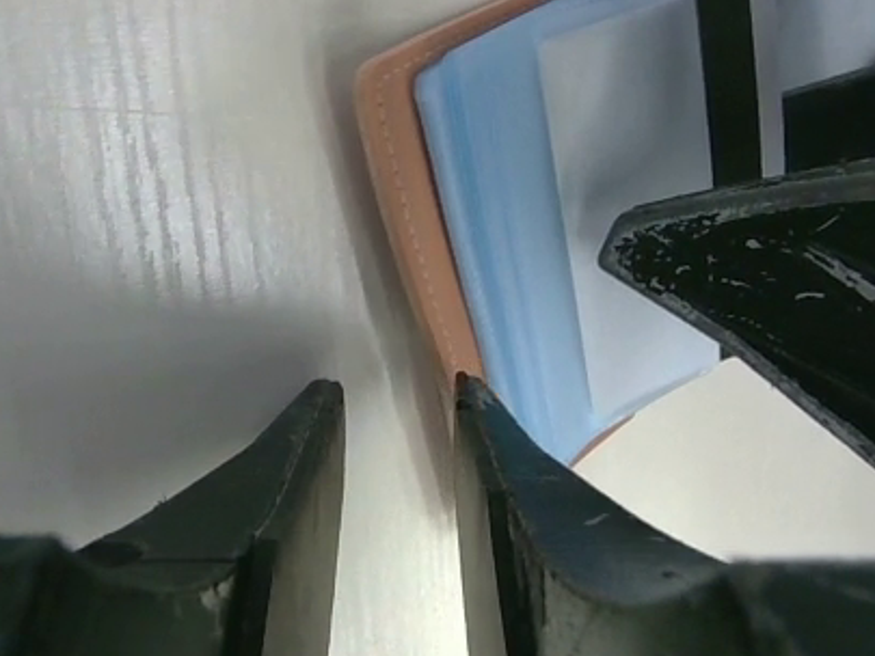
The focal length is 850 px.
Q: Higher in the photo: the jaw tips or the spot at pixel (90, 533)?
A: The jaw tips.
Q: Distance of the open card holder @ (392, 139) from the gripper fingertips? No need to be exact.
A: 5 cm.
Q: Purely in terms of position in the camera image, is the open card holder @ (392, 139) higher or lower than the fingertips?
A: Higher.
